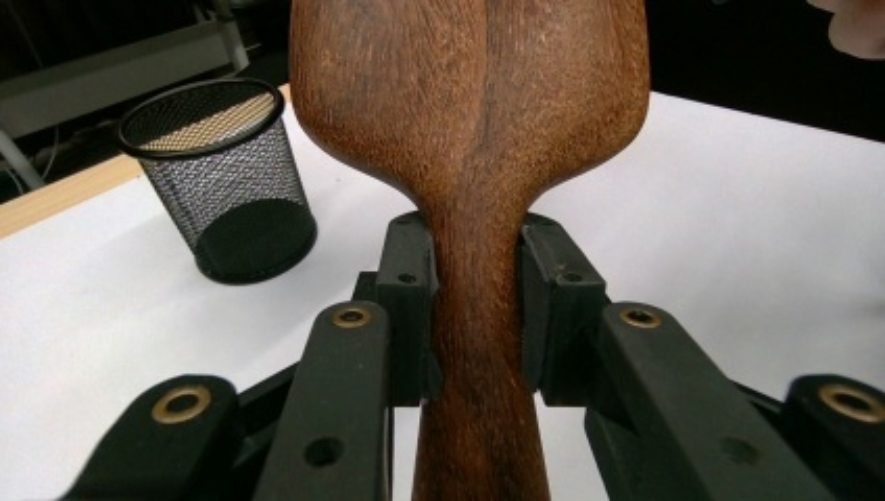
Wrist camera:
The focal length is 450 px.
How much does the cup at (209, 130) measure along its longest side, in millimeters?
126 mm
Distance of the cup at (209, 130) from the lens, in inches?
11.5 in
